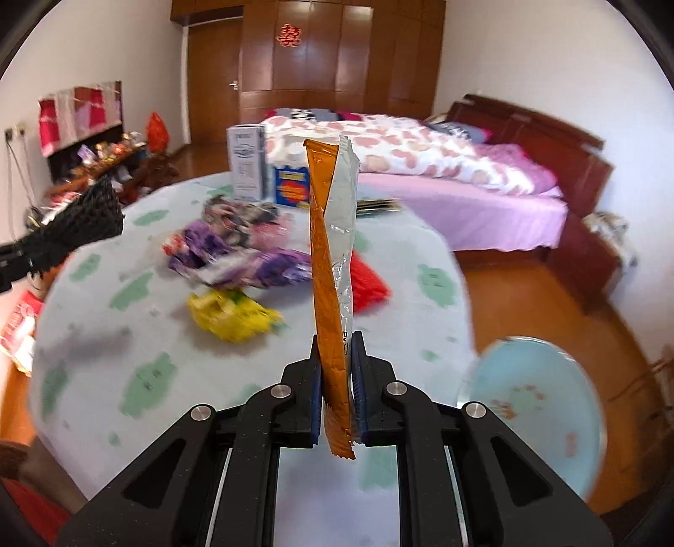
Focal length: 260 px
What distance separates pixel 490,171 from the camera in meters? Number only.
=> 1.060
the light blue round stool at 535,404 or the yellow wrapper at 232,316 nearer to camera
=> yellow wrapper
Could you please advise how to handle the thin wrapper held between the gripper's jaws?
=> Grip it gently to avoid tearing it.
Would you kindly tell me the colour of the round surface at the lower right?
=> Light blue
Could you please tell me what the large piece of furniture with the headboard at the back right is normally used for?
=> It is normally used for sleeping or resting on.
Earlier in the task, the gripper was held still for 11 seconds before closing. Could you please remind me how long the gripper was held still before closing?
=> 11 seconds
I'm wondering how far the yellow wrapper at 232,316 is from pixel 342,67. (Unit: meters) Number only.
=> 3.564
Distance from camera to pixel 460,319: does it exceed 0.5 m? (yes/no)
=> No
